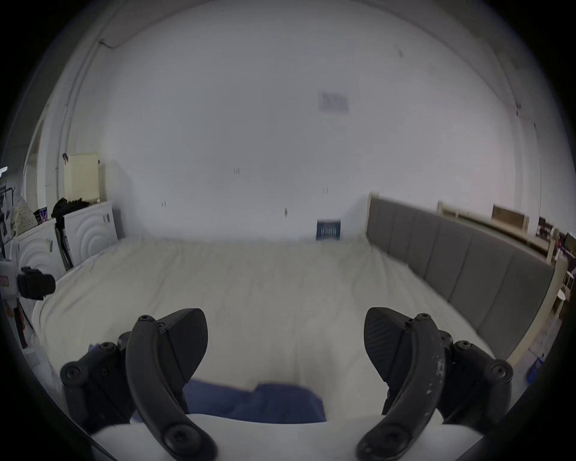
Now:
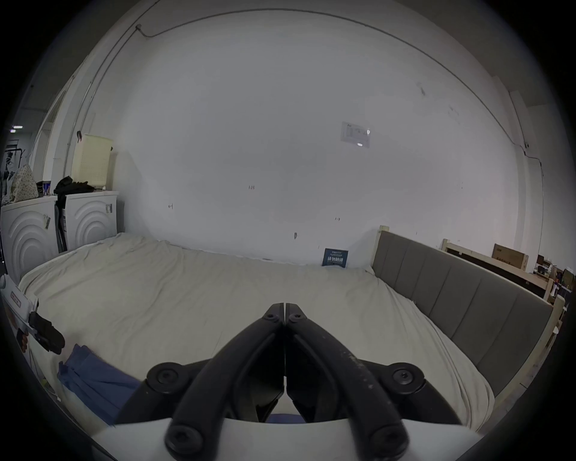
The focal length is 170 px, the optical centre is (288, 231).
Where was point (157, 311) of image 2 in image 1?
[159, 301]
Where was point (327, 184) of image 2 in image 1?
[310, 157]
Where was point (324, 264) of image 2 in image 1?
[318, 237]
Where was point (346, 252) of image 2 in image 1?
[338, 222]
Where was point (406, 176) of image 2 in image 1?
[391, 141]
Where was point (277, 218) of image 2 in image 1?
[265, 197]
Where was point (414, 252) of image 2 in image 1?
[403, 215]
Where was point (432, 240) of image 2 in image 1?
[427, 202]
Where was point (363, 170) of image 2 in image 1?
[345, 140]
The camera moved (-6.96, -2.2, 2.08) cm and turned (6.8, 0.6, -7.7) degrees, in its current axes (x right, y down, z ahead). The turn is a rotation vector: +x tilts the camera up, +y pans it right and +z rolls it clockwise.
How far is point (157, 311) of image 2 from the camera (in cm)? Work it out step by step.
Same point in image 1: (159, 301)
Lens distortion: too large to triangulate
Depth ~ 40.6 cm
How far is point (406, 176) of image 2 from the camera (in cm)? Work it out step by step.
Same point in image 1: (391, 141)
Lens distortion: too large to triangulate
Depth ~ 109.6 cm
